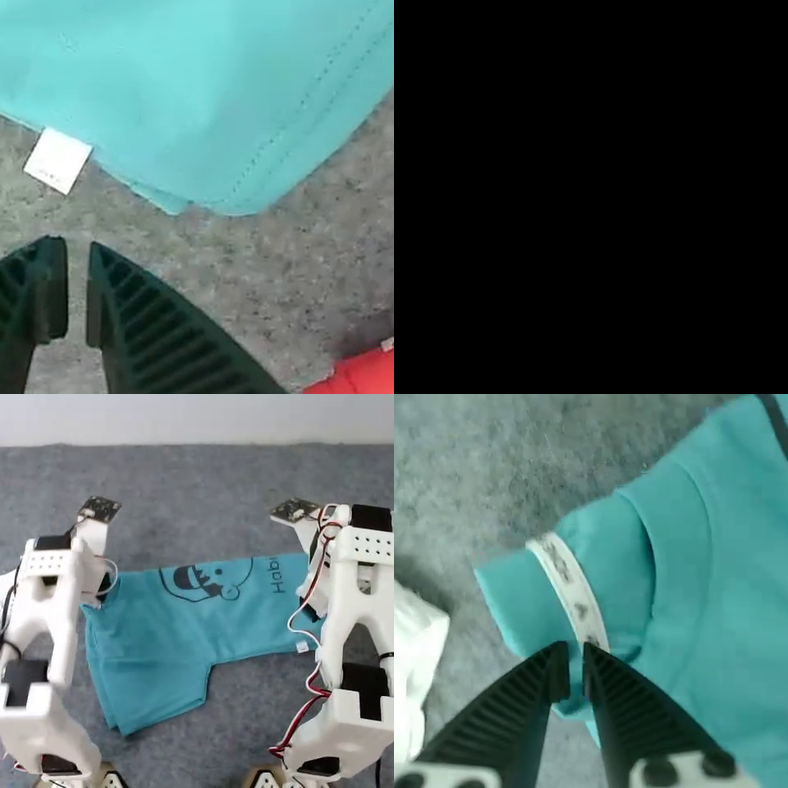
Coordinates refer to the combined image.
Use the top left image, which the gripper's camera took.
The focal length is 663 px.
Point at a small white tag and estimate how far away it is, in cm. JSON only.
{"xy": [56, 159], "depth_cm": 20.2}
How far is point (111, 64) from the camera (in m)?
0.187
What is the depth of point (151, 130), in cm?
19.5
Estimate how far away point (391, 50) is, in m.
0.176
